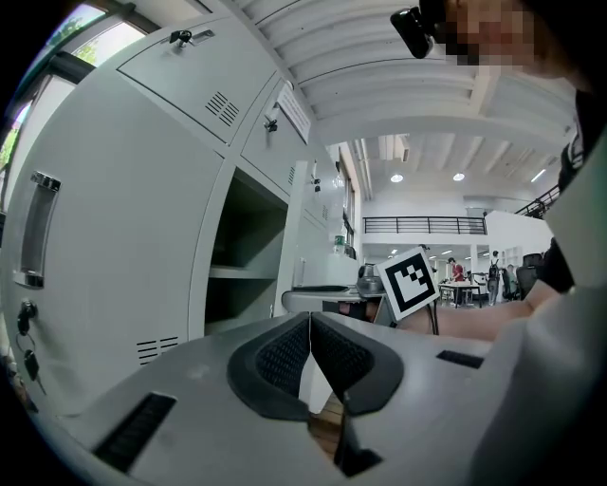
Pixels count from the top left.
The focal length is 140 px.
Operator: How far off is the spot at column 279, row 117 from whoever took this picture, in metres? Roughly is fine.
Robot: I'd estimate 0.36 m.
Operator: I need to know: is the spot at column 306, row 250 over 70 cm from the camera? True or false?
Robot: false
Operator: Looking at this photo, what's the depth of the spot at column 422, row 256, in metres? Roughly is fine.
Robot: Its depth is about 0.14 m.
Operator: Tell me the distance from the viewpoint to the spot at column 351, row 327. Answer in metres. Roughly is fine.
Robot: 0.08 m.
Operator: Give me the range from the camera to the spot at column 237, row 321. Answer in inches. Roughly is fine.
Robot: 19 in from the camera.
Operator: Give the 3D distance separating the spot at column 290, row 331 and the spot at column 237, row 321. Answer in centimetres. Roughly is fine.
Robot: I get 54 cm.
